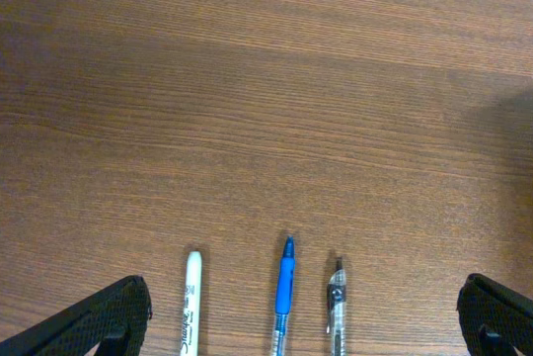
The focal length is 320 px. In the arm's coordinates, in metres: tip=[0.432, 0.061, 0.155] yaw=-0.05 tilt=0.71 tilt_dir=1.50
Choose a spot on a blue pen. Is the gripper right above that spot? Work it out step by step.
Blue pen: at (287, 261)
Where the gripper would land: (304, 273)
Error right in the image ≈ -0.012 m
Error up in the image ≈ 0.009 m
Image right, in the arm's axes = (cos(yaw), sin(yaw)) = (cos(-0.05), sin(-0.05)) = (0.999, -0.050)
Image up, in the arm's axes = (-sin(yaw), cos(yaw)) = (0.050, 0.999)
Move = error right * image right + error up * image up = -0.012 * (0.999, -0.050) + 0.009 * (0.050, 0.999) = (-0.012, 0.010) m
Goal = tip + move = (0.432, 0.061) + (-0.012, 0.010) = (0.420, 0.071) m
Distance to move = sqrt((-0.012)^2 + 0.010^2) = 0.016 m
Lined up (within 0.02 m)? 0.016 < 0.02, so yes
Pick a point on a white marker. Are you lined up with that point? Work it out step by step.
White marker: at (193, 265)
Where the gripper would land: (304, 273)
Error right in the image ≈ -0.084 m
Error up in the image ≈ 0.006 m
Image right, in the arm's axes = (cos(yaw), sin(yaw)) = (cos(-0.05), sin(-0.05)) = (0.999, -0.050)
Image up, in the arm's axes = (-sin(yaw), cos(yaw)) = (0.050, 0.999)
Move = error right * image right + error up * image up = -0.084 * (0.999, -0.050) + 0.006 * (0.050, 0.999) = (-0.084, 0.010) m
Goal = tip + move = (0.432, 0.061) + (-0.084, 0.010) = (0.348, 0.071) m
Distance to move = sqrt((-0.084)^2 + 0.010^2) = 0.085 m
Lined up (within 0.02 m)? 0.085 >= 0.02, so no
